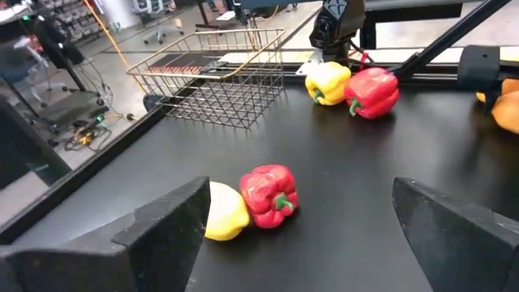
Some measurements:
In camera coordinates, the yellow bell pepper near (x=327, y=81) has a depth of 49.7 centimetres.
Seen from the gripper's frame, the fingertips reach the lemon near (x=225, y=212) by moving 7.0 centimetres left, 13.1 centimetres down and 17.6 centimetres forward.
Measured in the wrist cam image, the red bell pepper near (x=268, y=195)'s vertical distance from the end effector's aim line is 11.5 centimetres down.
Relative to the end effector, the red bell pepper near (x=268, y=195) falls on the left.
The approach depth from the fingertips to the red bell pepper near (x=268, y=195) is about 18.5 centimetres.
The lateral offset of the yellow bell pepper near (x=327, y=81) from the gripper fingertips is 7.7 centimetres right.
